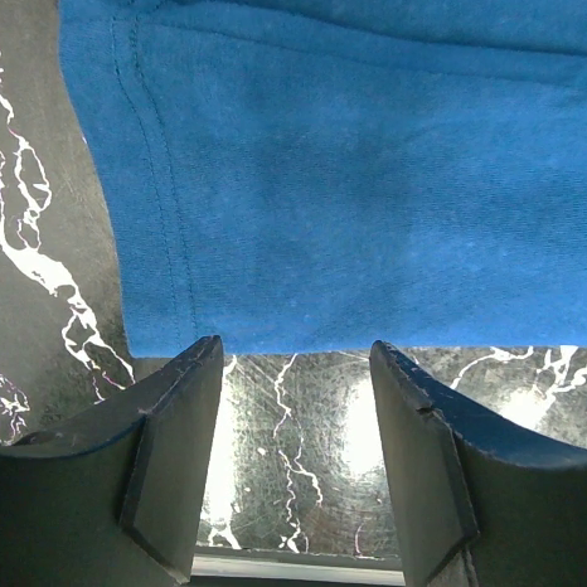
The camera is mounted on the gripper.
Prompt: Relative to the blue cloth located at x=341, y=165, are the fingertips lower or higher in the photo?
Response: Lower.

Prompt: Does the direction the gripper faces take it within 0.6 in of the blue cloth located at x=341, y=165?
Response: No.

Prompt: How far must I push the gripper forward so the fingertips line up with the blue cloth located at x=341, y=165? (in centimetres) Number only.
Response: 5.6

